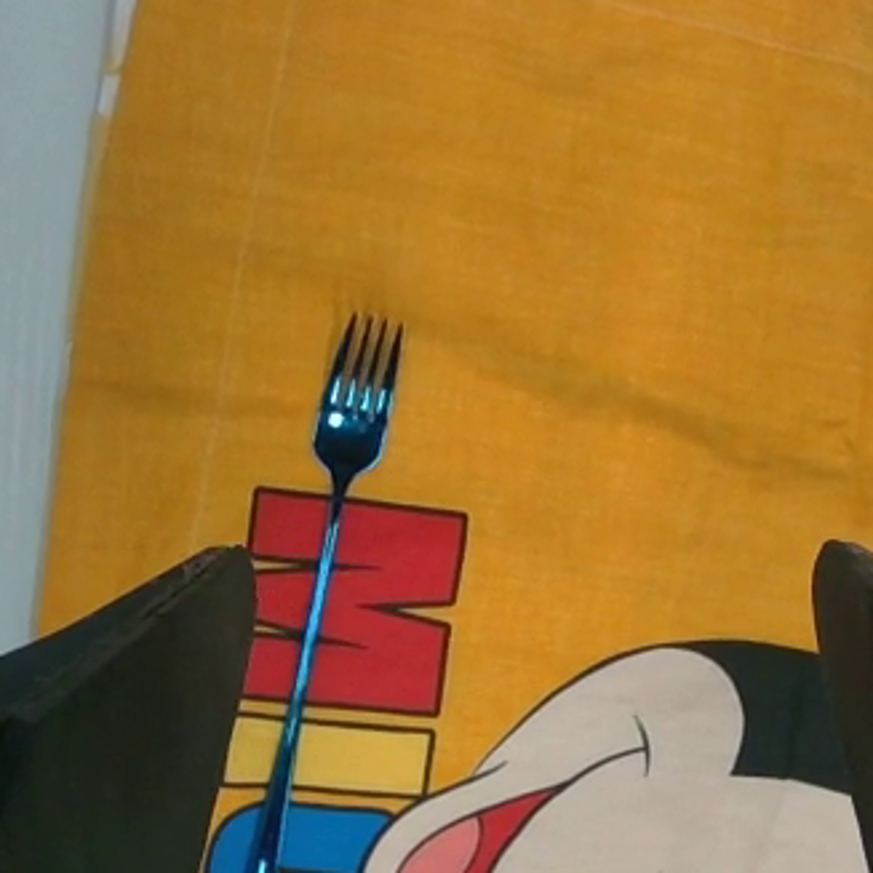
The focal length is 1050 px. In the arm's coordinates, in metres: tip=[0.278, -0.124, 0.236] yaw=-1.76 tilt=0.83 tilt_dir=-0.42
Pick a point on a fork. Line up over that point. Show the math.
Fork: pixel (353, 423)
Going straight down, the gripper lands at: (382, 449)
Error right in the picture ≈ -0.010 m
Error up in the picture ≈ 0.009 m
Picture right, in the arm's axes = (cos(yaw), sin(yaw)) = (cos(-1.76), sin(-1.76)) = (-0.188, -0.982)
Picture up, in the arm's axes = (-sin(yaw), cos(yaw)) = (0.982, -0.188)
Move = error right × picture right + error up × picture up = -0.010 × (-0.188, -0.982) + 0.009 × (0.982, -0.188) = (0.011, 0.008) m
Goal = tip + move = (0.278, -0.124) + (0.011, 0.008) = (0.289, -0.116) m
Distance to move = √(0.011² + 0.008²) = 0.014 m
Lined up to begin with (within 0.02 m)? 0.014 < 0.02, so yes
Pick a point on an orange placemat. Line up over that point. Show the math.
Orange placemat: pixel (786, 228)
Going straight down, the gripper lands at: (382, 449)
Error right in the picture ≈ 0.148 m
Error up in the picture ≈ 0.079 m
Picture right, in the arm's axes = (cos(yaw), sin(yaw)) = (cos(-1.76), sin(-1.76)) = (-0.188, -0.982)
Picture up, in the arm's axes = (-sin(yaw), cos(yaw)) = (0.982, -0.188)
Move = error right × picture right + error up × picture up = 0.148 × (-0.188, -0.982) + 0.079 × (0.982, -0.188) = (0.050, -0.160) m
Goal = tip + move = (0.278, -0.124) + (0.050, -0.160) = (0.328, -0.284) m
Distance to move = √(0.050² + (-0.160)²) = 0.168 m
Lined up to begin with (within 0.02 m)? 0.168 ≥ 0.02, so no
